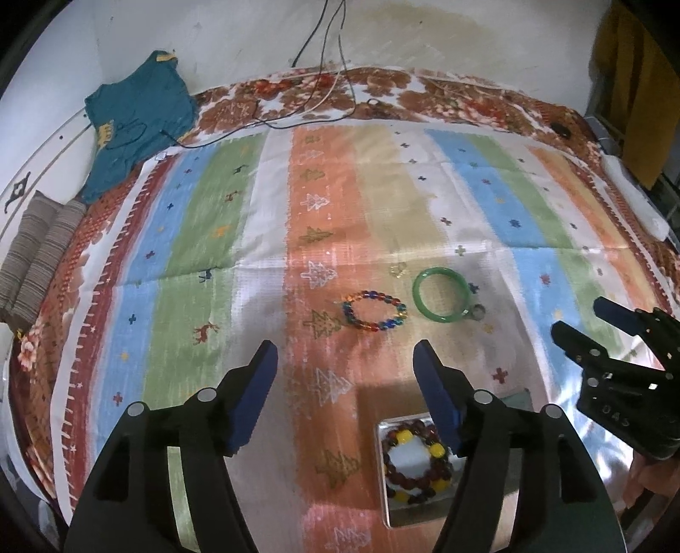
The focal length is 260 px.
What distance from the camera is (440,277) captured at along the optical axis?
313mm

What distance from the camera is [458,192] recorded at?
0.404 meters

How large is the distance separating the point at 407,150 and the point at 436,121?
0.761 feet

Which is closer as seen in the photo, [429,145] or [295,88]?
[429,145]

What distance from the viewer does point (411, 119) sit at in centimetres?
57.5

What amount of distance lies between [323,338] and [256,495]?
179 mm

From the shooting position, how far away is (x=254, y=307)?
0.285m

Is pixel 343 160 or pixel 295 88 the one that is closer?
pixel 343 160

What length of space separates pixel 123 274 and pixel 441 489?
1.685ft

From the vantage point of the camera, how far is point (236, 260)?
0.320 m

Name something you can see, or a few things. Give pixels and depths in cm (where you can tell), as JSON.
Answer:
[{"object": "striped cloth", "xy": [212, 255], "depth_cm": 32.7}, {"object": "multicoloured bracelet", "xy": [374, 310]}, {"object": "metal tin", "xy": [382, 488]}, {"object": "dark-red-and-yellow bead bracelet", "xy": [414, 466]}]

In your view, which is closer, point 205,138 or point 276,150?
point 276,150

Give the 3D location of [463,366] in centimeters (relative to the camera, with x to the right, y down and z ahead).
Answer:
(12.9, 9.3, 25.2)

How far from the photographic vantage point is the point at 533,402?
213 millimetres

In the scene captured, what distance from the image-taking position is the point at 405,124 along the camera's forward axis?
21.63 inches

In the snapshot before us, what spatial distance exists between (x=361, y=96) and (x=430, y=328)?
67.6cm

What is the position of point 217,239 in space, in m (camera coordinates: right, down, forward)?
(-0.182, -0.059, 0.343)

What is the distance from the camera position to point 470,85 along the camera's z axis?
658mm
